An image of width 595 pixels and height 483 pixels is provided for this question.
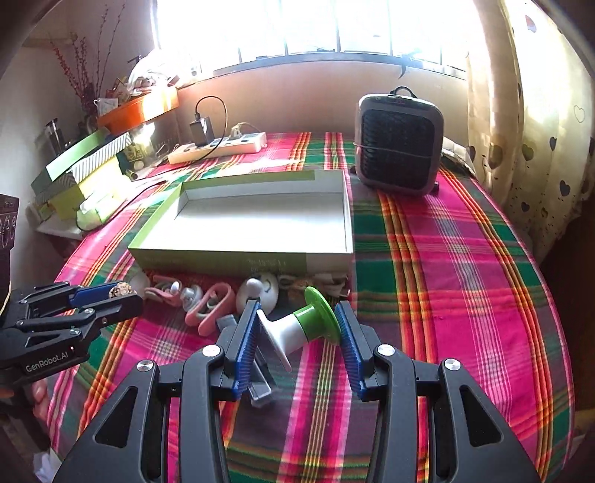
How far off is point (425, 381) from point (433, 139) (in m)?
0.260

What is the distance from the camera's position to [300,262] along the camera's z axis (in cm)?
18.6

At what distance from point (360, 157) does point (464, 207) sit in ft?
0.555

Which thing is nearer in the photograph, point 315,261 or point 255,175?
point 315,261

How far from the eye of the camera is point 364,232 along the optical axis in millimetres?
242

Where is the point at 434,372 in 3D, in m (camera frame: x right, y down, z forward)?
(0.052, 0.046, 0.065)

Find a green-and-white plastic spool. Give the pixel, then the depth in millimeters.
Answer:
(305, 325), 98 millimeters

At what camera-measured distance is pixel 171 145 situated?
23.97 inches

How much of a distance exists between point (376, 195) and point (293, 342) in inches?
9.97

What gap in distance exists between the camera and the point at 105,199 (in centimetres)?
33.8

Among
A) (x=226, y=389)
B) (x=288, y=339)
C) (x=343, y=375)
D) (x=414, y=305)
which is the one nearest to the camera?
(x=226, y=389)

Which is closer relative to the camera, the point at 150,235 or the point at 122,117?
the point at 150,235

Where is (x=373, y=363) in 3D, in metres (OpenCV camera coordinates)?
(0.028, 0.041, 0.072)

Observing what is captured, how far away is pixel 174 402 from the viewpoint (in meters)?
0.126

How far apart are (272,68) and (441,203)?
1.781ft

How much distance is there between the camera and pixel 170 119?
56.3cm

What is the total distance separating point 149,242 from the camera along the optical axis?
0.247 metres

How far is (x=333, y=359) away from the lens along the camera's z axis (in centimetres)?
15.0
